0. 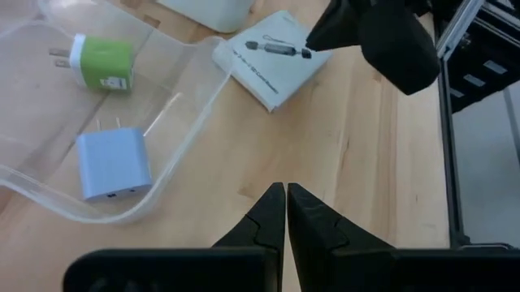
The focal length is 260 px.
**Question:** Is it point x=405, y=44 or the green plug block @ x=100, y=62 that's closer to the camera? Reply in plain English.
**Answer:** Pretty sure it's point x=405, y=44.

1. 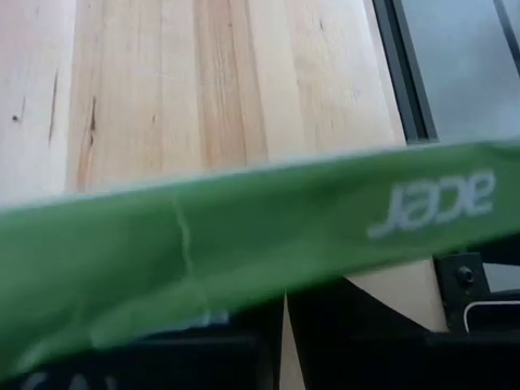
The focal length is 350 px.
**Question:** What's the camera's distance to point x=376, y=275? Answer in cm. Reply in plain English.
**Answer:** Estimated at 13.7 cm.

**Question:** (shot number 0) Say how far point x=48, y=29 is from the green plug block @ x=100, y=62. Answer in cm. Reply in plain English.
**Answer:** They're about 8.6 cm apart.

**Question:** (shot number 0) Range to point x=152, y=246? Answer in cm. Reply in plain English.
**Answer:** Somewhere near 18.8 cm.

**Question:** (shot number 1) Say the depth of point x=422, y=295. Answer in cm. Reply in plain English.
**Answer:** Looks like 14.1 cm.

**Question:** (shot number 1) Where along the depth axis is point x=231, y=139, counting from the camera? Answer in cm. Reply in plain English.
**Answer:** The camera is 13.4 cm from point x=231, y=139.

